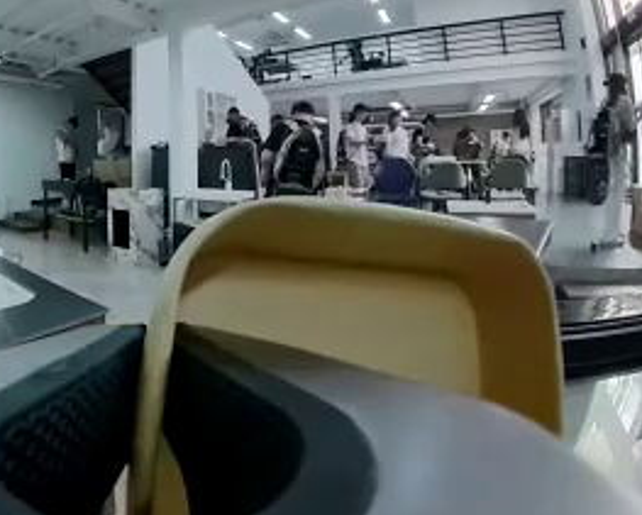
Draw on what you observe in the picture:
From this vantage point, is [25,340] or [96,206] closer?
[25,340]

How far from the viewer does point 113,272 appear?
3.375 m

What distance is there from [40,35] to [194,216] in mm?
3062

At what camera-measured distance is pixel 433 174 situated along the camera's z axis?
3.928m

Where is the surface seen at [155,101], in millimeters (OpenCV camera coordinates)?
(-1958, -1889, 3901)

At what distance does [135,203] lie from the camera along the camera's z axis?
3.397 m

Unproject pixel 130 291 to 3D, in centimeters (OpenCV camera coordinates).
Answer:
(-160.0, 37.5, 298.4)

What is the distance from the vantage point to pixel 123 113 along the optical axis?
419.7 centimetres

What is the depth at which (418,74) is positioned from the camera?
5.039 metres

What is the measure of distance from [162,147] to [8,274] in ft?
11.157

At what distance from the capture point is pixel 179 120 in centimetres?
347.7

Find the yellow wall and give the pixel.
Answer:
[362,328]

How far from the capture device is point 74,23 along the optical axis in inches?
120.66

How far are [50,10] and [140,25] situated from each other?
113.3 cm

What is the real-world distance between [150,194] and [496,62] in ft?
15.886

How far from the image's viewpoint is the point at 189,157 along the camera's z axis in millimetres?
3636
